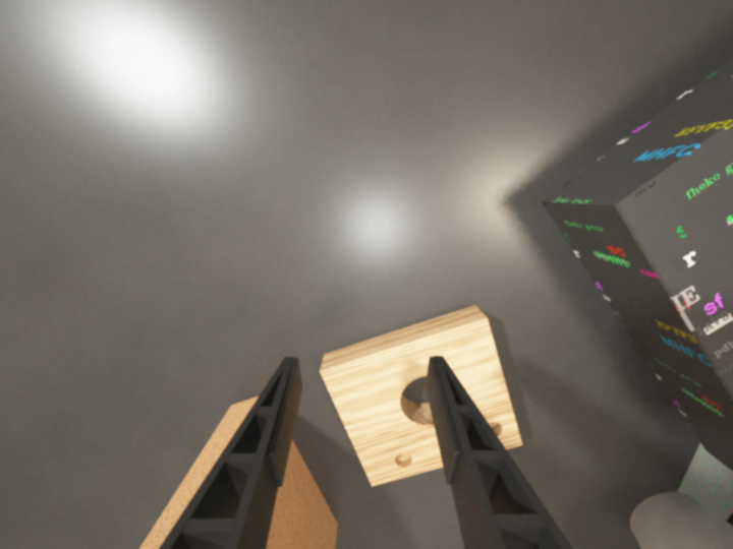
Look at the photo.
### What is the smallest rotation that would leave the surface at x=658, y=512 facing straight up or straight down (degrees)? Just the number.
78

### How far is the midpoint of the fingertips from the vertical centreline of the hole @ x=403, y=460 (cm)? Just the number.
9.4

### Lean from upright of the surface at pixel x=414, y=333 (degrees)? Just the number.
0

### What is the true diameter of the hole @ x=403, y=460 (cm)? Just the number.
1.0

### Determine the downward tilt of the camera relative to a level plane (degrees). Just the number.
75

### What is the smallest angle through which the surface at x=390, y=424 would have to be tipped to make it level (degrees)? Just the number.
0

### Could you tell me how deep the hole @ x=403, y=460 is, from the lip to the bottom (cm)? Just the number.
0.4

